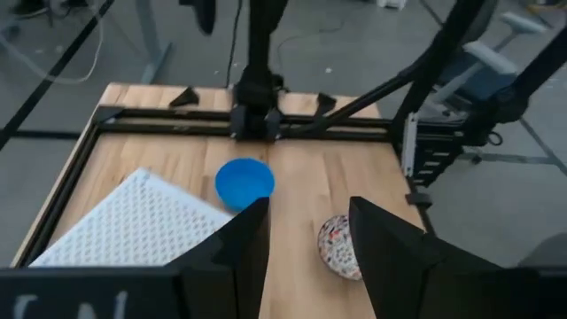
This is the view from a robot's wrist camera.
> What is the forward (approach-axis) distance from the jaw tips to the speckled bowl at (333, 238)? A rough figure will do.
333 mm.
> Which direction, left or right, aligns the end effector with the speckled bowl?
Right.
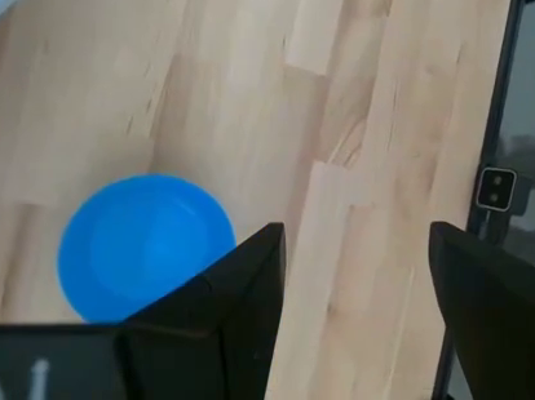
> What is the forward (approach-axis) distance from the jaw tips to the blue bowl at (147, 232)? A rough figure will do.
202 mm.
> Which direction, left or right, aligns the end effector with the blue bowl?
Left.
